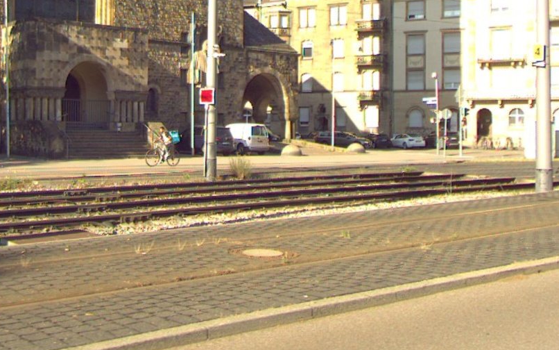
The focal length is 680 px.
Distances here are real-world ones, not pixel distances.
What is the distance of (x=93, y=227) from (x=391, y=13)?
68534 millimetres

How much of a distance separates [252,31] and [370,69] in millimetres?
29574

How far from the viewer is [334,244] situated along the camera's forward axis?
28.1 ft

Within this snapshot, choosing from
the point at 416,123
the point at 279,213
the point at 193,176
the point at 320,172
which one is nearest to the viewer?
the point at 279,213

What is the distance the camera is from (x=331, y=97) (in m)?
77.9

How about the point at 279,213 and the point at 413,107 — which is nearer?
the point at 279,213

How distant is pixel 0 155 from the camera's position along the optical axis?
29.2 m

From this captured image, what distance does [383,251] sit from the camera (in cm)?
817

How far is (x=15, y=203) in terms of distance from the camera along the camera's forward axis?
1305cm

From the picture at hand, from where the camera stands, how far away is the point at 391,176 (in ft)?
70.1

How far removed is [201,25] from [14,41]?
1436 cm

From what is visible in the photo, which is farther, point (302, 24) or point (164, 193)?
point (302, 24)

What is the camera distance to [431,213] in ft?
39.5

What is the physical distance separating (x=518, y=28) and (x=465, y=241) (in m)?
67.2

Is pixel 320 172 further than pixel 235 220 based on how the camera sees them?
Yes

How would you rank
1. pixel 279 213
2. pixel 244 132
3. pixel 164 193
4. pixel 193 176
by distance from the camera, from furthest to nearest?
pixel 244 132 > pixel 193 176 > pixel 164 193 > pixel 279 213

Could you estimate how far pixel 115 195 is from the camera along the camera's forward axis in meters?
14.7

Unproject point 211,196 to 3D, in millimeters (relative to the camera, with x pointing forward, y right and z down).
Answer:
(14582, -1463, 456)

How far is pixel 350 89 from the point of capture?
253 feet

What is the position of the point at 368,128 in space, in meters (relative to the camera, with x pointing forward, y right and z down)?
(76.74, 9.19, -4.87)

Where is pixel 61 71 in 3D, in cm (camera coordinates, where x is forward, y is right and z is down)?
(3381, -1121, -505)

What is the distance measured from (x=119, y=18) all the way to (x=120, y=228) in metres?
32.2

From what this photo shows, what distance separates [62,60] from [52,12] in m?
5.47
